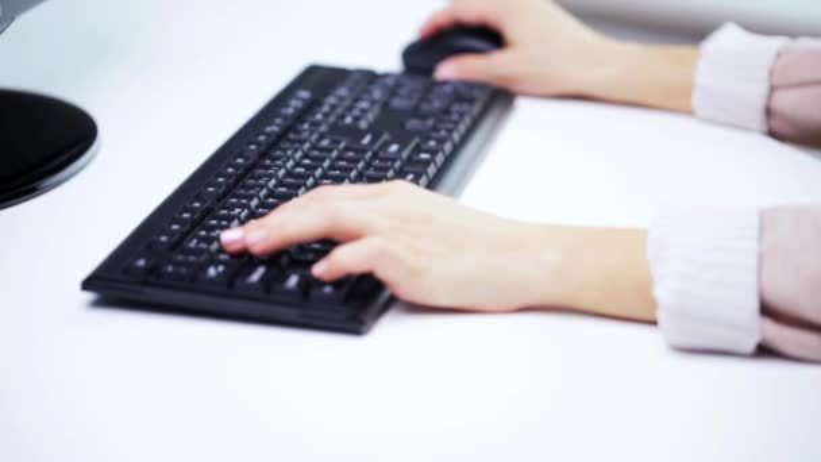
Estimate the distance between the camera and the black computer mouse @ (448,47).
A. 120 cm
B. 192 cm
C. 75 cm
A. 120 cm
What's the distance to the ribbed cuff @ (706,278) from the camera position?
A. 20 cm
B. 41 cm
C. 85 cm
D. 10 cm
C. 85 cm
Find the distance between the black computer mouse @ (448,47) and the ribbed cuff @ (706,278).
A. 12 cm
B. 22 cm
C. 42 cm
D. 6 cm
C. 42 cm
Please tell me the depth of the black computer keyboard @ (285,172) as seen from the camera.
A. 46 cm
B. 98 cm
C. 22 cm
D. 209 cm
B. 98 cm
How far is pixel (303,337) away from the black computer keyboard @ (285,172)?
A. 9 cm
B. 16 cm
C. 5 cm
B. 16 cm
